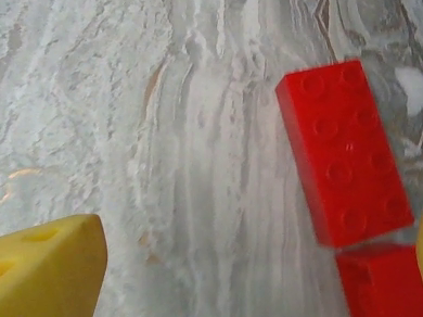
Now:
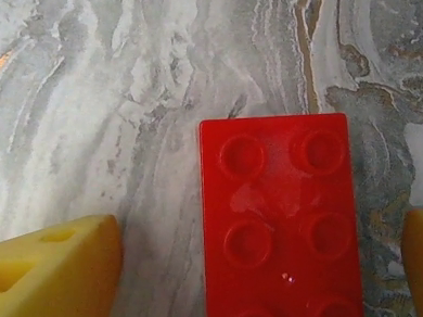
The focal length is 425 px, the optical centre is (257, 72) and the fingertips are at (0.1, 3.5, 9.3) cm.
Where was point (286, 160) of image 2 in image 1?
[335, 84]
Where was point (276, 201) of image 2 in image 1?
[335, 106]
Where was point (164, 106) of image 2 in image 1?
[254, 81]
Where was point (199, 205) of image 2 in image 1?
[286, 130]
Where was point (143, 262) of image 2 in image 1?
[263, 169]
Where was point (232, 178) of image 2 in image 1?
[310, 96]
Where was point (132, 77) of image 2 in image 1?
[233, 68]
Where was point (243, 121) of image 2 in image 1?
[307, 69]
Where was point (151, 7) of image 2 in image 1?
[233, 27]
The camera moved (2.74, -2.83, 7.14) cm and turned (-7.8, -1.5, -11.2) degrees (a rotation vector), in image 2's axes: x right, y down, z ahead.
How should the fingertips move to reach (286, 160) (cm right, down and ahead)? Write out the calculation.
Same point in image 1: (335, 84)
Lens distortion: small
Corrected for the turn = (335, 84) rotated by (7.8, 1.5, 11.2) degrees = (349, 42)
Disparity in y = 42 - 160 = -118 px
Pixels from centre = 42 - 72 = -30 px
Depth = (focal length * move down - pixels from centre * move ahead) / disparity = (425 * (-2.83) - (-30) * 7.14) / (-118) = (-1202.75 - (-214.2)) / (-118) = -988.55 / (-118) = 8.4 cm
Right of the camera = (x - centre x) * depth / focal length = (286 - 257) * 8.4 / 425 = 0.6 cm
Down from the camera = (y - centre y) * depth / focal length = (160 - 72) * 8.4 / 425 = 1.7 cm
Offset = (right, down, depth) - fingertips = (0.6, 1.7, 8.4) - (0.1, 3.5, 9.3) = (0.5, -1.8, -0.9) cm
Between the fingers? no
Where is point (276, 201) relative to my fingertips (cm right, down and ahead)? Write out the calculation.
Same point in image 1: (335, 106)
Lens distortion: small
Corrected for the turn = (335, 106) rotated by (7.8, 1.5, 11.2) degrees = (344, 64)
Disparity in y = 64 - 201 = -137 px
Pixels from centre = 64 - 72 = -8 px
Depth = (focal length * move down - pixels from centre * move ahead) / disparity = (425 * (-2.83) - (-8) * 7.14) / (-137) = (-1202.75 - (-57.12)) / (-137) = -1145.63 / (-137) = 8.4 cm
Right of the camera = (x - centre x) * depth / focal length = (276 - 257) * 8.4 / 425 = 0.4 cm
Down from the camera = (y - centre y) * depth / focal length = (201 - 72) * 8.4 / 425 = 2.5 cm
Offset = (right, down, depth) - fingertips = (0.4, 2.5, 8.4) - (0.1, 3.5, 9.3) = (0.3, -1.0, -0.9) cm
Between the fingers? maybe
